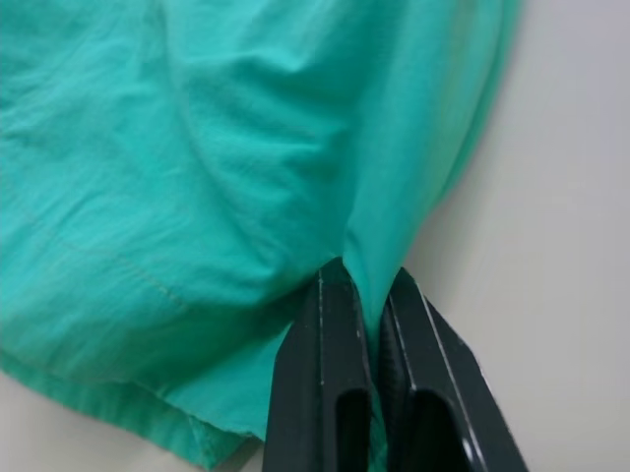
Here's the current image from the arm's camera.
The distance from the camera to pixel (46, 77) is six inches.
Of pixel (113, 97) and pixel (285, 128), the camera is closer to pixel (285, 128).
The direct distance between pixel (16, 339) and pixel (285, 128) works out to three inches.
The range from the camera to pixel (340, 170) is three inches.
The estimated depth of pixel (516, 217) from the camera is four inches.
